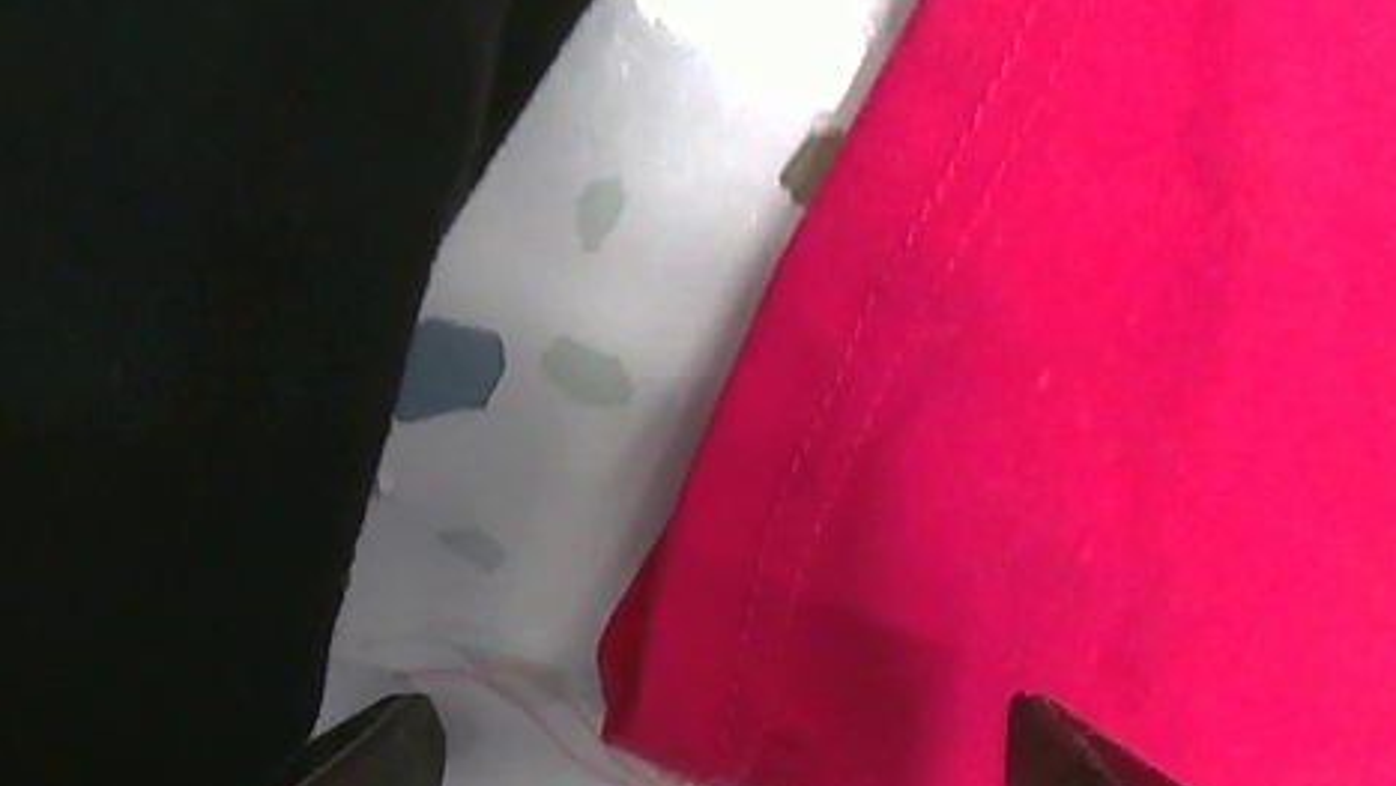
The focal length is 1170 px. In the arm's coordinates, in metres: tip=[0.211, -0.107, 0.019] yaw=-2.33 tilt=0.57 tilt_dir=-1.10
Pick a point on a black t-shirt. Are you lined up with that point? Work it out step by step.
Black t-shirt: at (109, 252)
Spot straight below the gripper: (708, 699)
Offset right in the image ≈ -0.046 m
Offset up in the image ≈ 0.062 m
Image right, in the arm's axes = (cos(yaw), sin(yaw)) = (cos(-2.33), sin(-2.33)) = (-0.688, -0.725)
Image up, in the arm's axes = (-sin(yaw), cos(yaw)) = (0.725, -0.688)
Move = offset right · image right + offset up · image up = -0.046 · (-0.688, -0.725) + 0.062 · (0.725, -0.688) = (0.077, -0.009) m
Target = tip + move = (0.211, -0.107) + (0.077, -0.009) = (0.288, -0.116) m
Length of the move = √(0.077² + (-0.009)²) = 0.078 m
Lined up (within 0.02 m)? 0.078 ≥ 0.02, so no
